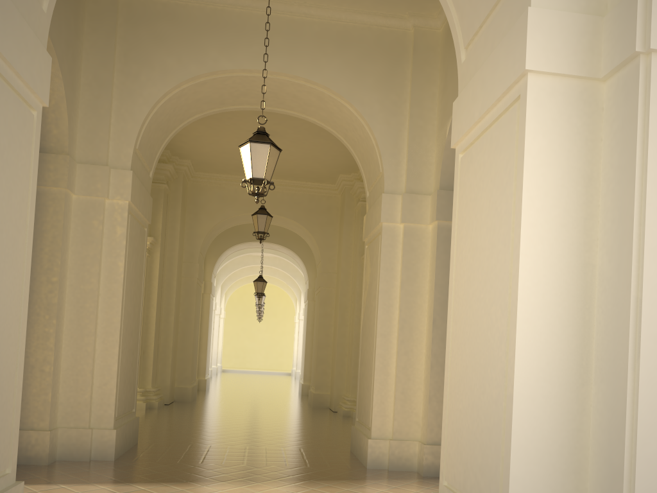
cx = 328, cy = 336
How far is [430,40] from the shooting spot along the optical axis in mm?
8275

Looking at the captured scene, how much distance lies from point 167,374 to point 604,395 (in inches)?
513

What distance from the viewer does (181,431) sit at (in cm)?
1055

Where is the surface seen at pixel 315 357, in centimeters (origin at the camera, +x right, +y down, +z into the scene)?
(-37, 65, 1681)

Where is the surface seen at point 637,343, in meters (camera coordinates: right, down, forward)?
(1.88, 0.04, 3.41)

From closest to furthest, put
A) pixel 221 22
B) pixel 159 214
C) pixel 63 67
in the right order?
pixel 63 67, pixel 221 22, pixel 159 214

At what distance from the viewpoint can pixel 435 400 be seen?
25.7 ft

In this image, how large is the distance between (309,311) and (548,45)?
691 inches

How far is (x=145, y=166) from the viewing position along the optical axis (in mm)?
8756

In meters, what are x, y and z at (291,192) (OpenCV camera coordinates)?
(-1.09, -4.24, 16.62)

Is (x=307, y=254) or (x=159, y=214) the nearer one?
(x=159, y=214)

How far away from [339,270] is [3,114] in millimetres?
12291

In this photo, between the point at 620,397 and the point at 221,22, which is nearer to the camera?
the point at 620,397

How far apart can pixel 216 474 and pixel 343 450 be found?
9.29ft

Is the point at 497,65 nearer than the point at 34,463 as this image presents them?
Yes

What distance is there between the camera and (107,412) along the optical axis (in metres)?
7.70

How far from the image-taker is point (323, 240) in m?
16.7

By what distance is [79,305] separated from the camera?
7592 mm

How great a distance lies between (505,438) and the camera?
3.77 metres

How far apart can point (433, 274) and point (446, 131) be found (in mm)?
1955

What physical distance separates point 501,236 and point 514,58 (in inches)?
48.1

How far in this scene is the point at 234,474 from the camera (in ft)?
23.7

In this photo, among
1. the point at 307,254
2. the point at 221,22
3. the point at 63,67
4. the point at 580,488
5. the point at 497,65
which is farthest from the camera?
the point at 307,254
